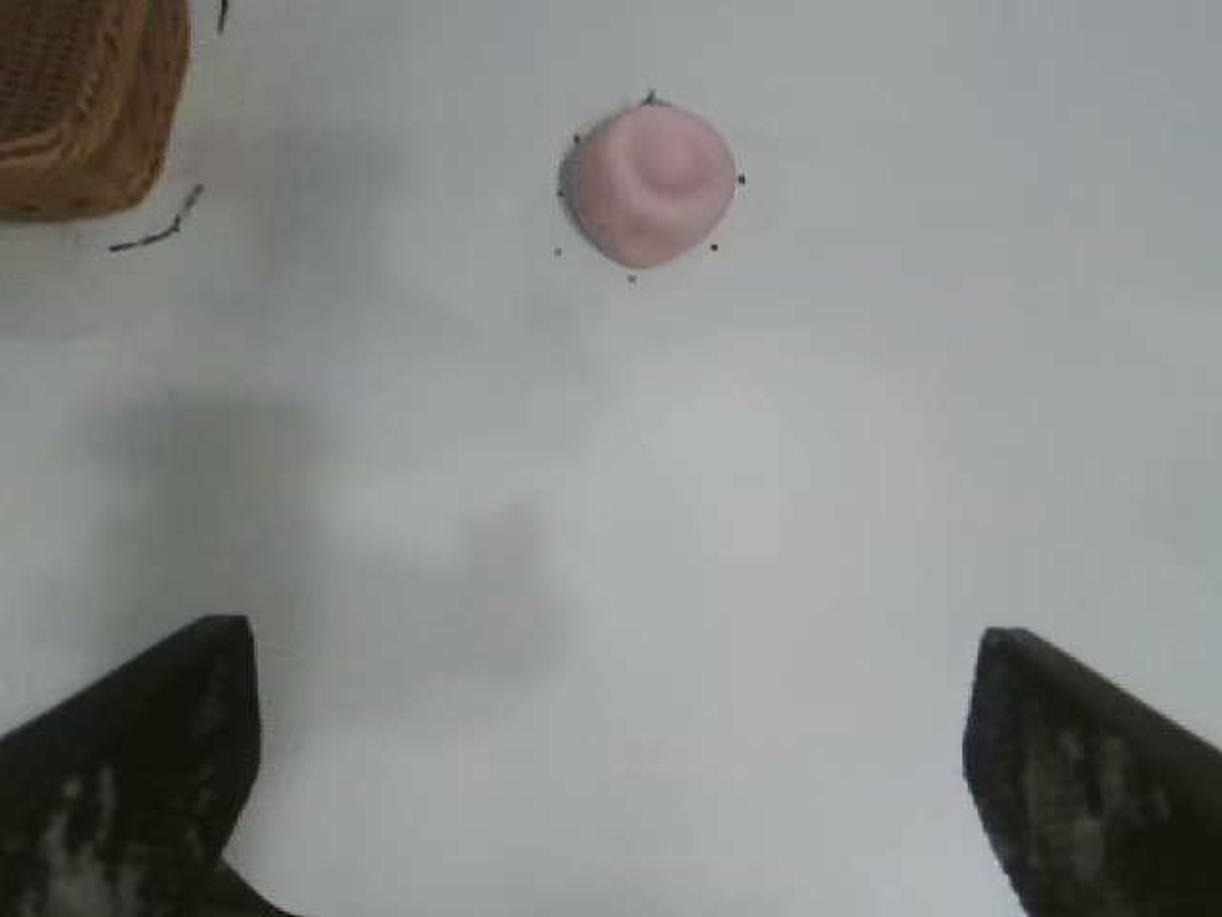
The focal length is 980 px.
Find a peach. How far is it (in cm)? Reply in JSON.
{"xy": [650, 182], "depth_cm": 31.5}
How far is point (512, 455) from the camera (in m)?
0.34
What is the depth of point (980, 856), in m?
0.32
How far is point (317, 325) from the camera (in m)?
0.35
